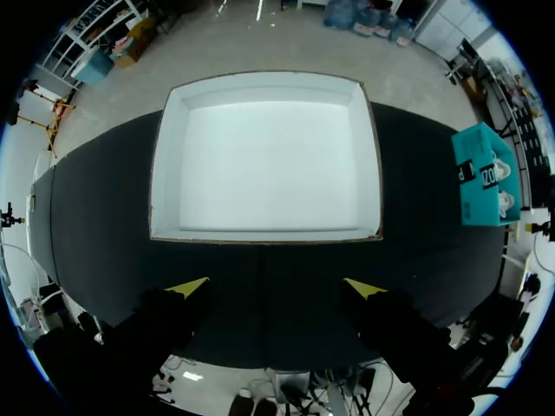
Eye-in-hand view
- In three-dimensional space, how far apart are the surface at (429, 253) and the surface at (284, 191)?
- approx. 41.2 cm
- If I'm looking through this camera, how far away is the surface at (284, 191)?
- approx. 35.1 cm
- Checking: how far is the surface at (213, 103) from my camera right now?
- approx. 34.2 cm
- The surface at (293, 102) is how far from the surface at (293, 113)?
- approx. 2.9 cm
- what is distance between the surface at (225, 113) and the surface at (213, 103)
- approx. 3.8 cm
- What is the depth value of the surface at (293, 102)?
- approx. 35.0 cm
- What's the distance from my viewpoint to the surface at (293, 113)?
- approx. 35.0 cm
